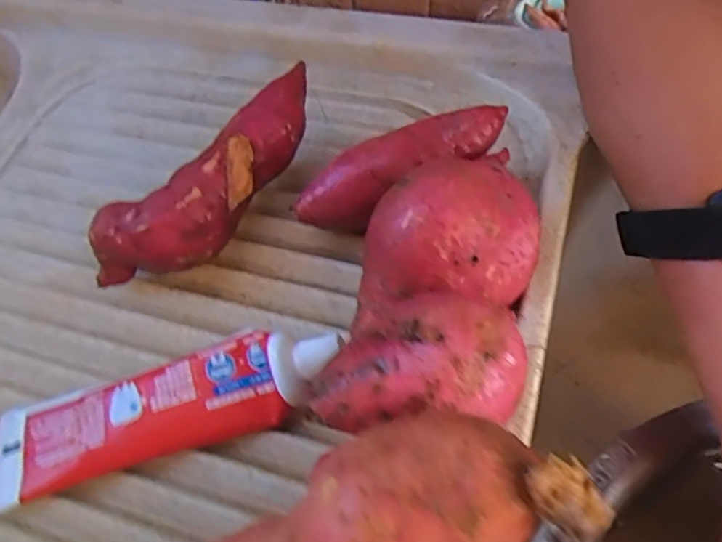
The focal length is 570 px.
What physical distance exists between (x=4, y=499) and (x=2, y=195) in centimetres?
17.3

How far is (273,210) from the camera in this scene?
290 mm

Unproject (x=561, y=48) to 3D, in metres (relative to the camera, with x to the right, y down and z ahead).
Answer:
(0.105, -0.117, 0.301)

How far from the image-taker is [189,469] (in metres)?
0.23

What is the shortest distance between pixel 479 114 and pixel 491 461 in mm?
177

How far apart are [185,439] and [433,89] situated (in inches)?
8.71

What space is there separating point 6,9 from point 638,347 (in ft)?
1.62

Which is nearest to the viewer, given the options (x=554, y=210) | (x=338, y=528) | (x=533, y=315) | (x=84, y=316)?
(x=338, y=528)

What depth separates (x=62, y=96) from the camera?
0.36 meters

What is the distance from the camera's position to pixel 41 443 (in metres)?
0.24

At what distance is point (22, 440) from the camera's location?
240 millimetres

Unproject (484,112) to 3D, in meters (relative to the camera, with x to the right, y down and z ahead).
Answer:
(0.054, -0.069, 0.251)

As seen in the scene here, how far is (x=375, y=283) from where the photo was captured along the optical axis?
0.712 feet

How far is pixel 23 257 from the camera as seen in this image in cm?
29.7

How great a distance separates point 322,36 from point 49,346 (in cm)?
22.1

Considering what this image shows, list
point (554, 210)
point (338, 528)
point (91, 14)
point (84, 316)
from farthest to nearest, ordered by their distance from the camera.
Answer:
1. point (91, 14)
2. point (84, 316)
3. point (554, 210)
4. point (338, 528)

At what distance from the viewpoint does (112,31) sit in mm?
373

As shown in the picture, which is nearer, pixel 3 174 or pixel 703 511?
pixel 703 511

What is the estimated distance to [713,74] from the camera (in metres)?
0.22

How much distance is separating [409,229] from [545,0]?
1.36 metres

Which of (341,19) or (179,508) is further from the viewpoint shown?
(341,19)

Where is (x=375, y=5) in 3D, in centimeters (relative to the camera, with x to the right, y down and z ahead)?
(4.5, -80.8, 174.2)
